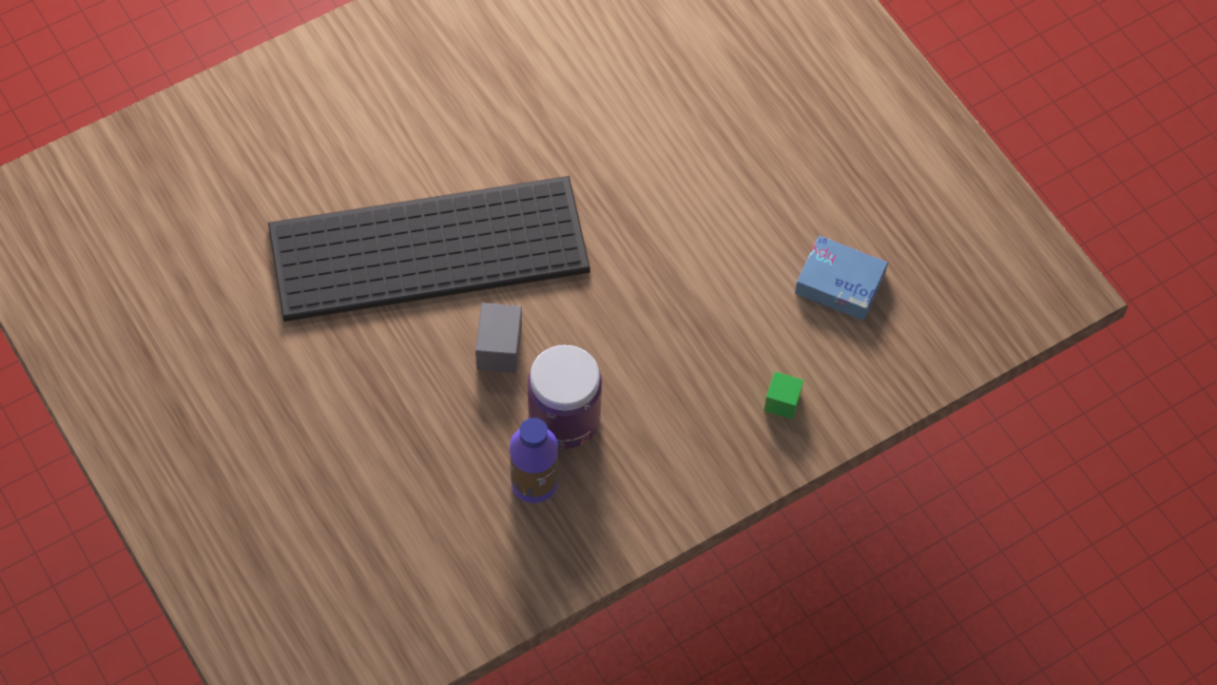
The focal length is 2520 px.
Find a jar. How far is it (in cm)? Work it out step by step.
Location: (566, 394)
Edge pixels: (564, 345), (564, 448)
Apparent span = 448 − 345 = 103 px
Physical span ≈ 12.0 cm
Depth = focal length × physical span ÷ apparent span = 2520 × 12.0 ÷ 103 = 293.6 cm
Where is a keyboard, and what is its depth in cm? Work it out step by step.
Location: (427, 248)
Edge pixels: (276, 272), (579, 224)
Apparent span = √((579 − 276)² + (272 − 224)²) = 307 px
Physical span ≈ 35.5 cm
Depth = focal length × physical span ÷ apparent span = 2520 × 35.5 ÷ 307 = 291.4 cm
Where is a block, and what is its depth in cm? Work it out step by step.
Location: (498, 338)
Edge pixels: (495, 370), (502, 304)
Apparent span = √((502 − 495)² + (370 − 304)²) = 66 px
Physical span ≈ 7.5 cm
Depth = focal length × physical span ÷ apparent span = 2520 × 7.5 ÷ 66 = 286.4 cm
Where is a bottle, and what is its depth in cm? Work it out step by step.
Location: (533, 461)
Edge pixels: (510, 460), (557, 460)
Apparent span = 557 − 510 = 47 px
Physical span ≈ 5.1 cm
Depth = focal length × physical span ÷ apparent span = 2520 × 5.1 ÷ 47 = 273.4 cm
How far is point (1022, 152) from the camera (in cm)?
389.8
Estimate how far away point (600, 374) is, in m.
2.766
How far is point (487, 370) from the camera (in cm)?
286.0
